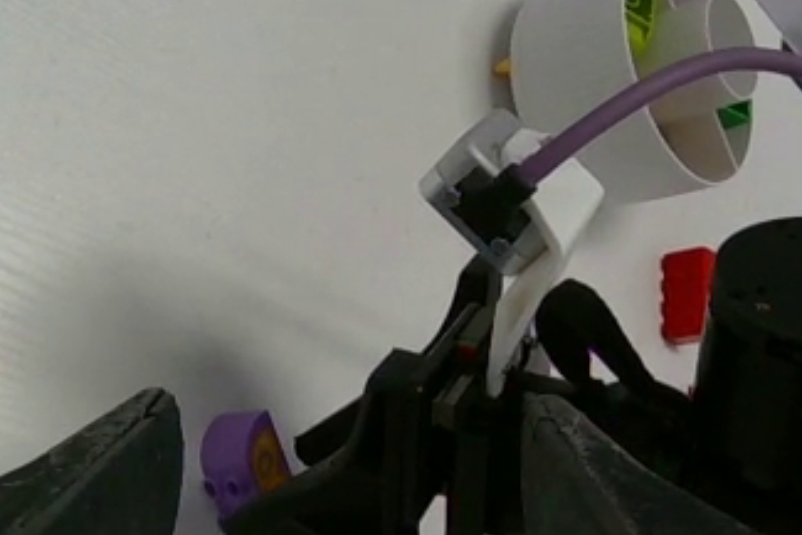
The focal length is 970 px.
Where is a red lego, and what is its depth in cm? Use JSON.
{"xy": [684, 269], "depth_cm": 67.3}
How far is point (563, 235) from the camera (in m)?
0.275
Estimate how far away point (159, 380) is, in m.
0.391
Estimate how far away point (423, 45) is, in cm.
53.4
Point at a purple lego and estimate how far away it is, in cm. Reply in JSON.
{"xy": [240, 454], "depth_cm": 38.2}
